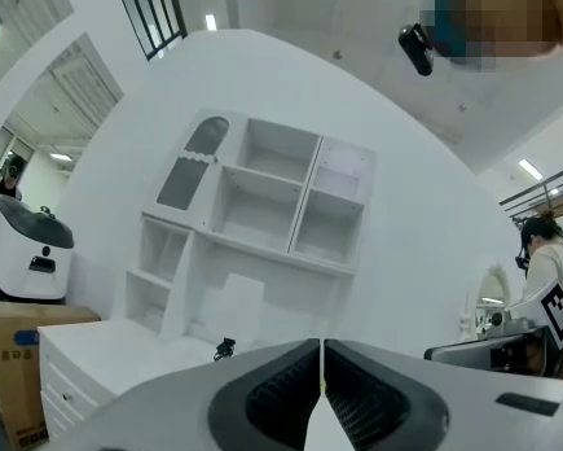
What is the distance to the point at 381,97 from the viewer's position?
56.36 inches

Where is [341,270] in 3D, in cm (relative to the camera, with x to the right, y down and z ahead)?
(23.0, 17.4, 72.3)

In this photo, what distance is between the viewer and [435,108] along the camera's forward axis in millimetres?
3547

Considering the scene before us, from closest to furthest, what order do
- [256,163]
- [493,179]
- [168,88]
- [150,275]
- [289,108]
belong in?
[150,275]
[256,163]
[289,108]
[168,88]
[493,179]

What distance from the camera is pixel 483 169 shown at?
3005 mm

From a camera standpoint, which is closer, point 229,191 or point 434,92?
point 229,191

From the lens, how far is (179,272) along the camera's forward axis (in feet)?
2.452

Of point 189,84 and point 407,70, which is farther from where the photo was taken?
point 407,70

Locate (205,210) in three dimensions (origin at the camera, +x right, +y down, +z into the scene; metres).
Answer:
(-0.333, -0.067, 0.854)

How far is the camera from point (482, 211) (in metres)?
1.083

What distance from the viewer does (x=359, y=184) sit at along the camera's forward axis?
1064 millimetres

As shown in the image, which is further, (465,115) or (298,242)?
(465,115)

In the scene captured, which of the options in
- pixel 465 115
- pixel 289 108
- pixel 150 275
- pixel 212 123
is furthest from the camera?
pixel 465 115

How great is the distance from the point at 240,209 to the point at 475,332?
1653mm

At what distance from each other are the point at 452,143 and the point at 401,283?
17.666 feet

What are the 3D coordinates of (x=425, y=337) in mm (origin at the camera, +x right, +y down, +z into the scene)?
(809, 648, 824)

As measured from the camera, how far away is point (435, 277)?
93.4 cm

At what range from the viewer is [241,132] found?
3.195 ft

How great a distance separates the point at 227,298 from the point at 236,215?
0.609 metres

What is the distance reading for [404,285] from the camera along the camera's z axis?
0.930m

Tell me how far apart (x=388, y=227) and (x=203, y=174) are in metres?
1.022

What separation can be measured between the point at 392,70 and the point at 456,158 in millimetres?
3835

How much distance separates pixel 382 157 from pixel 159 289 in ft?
5.164
